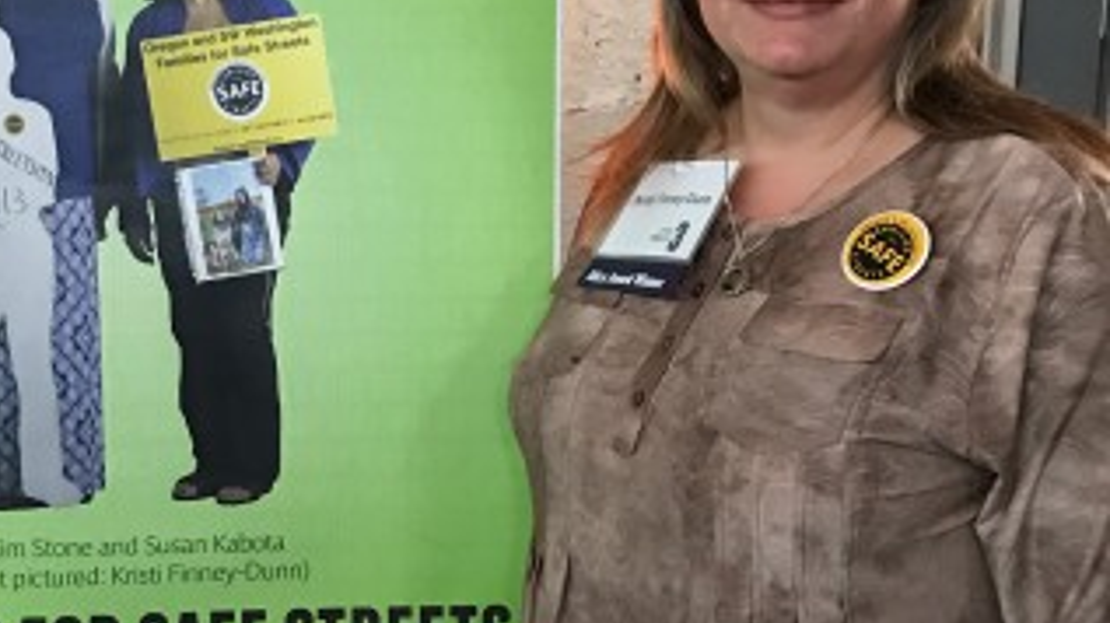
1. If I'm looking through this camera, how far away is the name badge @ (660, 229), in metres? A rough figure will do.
1.43 m
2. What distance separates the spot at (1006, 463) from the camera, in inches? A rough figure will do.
50 in
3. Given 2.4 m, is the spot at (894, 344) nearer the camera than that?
yep
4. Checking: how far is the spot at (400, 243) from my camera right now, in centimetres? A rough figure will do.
152 cm
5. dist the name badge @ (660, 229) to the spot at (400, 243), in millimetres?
182 mm
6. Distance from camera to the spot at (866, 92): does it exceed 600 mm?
yep
